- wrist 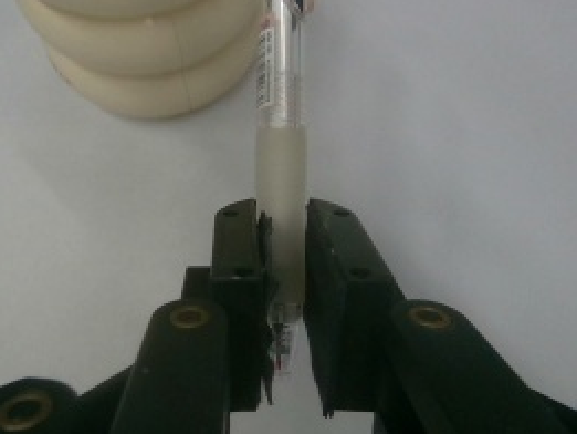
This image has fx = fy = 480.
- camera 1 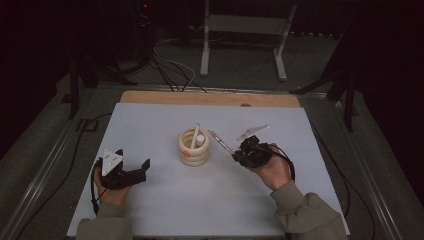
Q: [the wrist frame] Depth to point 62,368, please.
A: 18.2 cm.
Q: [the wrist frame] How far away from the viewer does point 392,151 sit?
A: 22.7 cm.
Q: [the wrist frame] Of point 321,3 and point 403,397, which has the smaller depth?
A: Point 403,397.
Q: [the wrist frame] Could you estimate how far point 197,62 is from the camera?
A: 18.6 cm.
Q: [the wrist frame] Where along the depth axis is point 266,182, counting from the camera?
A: 9.5 cm.
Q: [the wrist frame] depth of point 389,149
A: 22.7 cm.
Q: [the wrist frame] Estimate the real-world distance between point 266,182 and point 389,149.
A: 14.4 cm.
